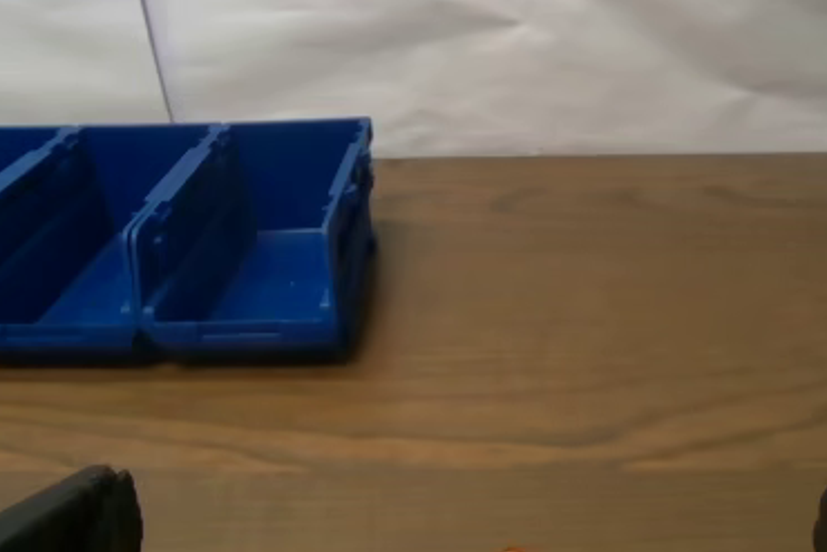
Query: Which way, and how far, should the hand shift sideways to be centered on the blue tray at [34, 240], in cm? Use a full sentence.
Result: The side offset from the fingertips to the blue tray at [34, 240] works out to 27 cm to the left.
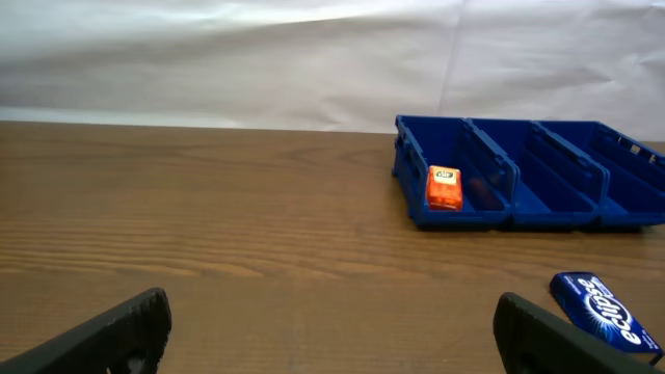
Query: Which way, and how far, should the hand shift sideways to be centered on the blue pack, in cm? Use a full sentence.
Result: The side offset from the fingertips to the blue pack works out to 21 cm to the right.
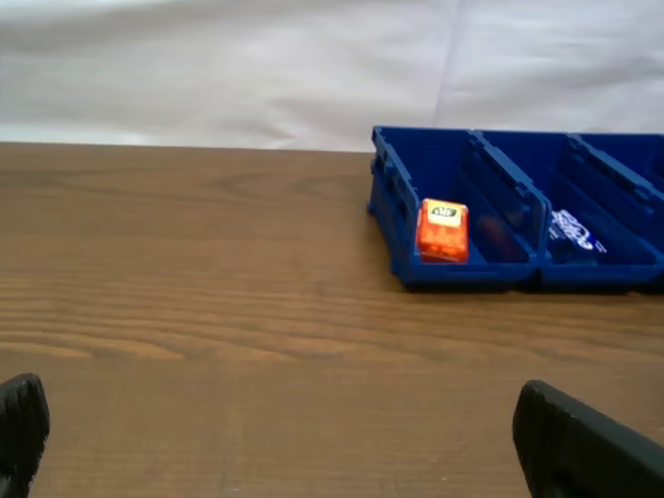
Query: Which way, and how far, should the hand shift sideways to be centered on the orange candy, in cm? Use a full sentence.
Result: The side offset from the fingertips to the orange candy works out to 12 cm to the right.
